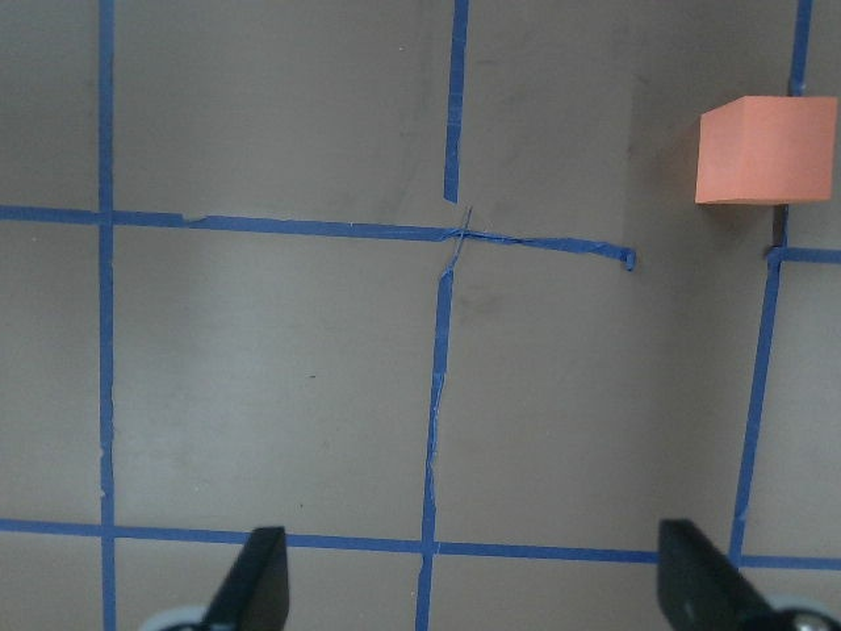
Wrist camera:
> The orange block - up or down from the tool axis in the wrist image?
Up, in the camera frame.
> How much do the fingers need to go left or right to get in line with the orange block in cm? Roughly is fine.
Looks like 20cm to the right.
> How deep is the orange block relative to the fingertips, in the gripper's pointing direction in cm? Roughly is fine.
The orange block: 23cm.
